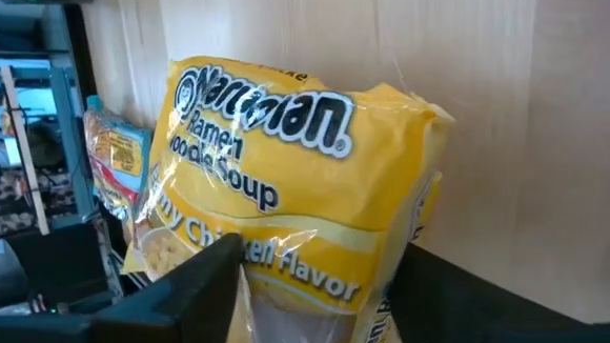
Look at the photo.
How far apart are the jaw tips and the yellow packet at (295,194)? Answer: 0.035 m away.
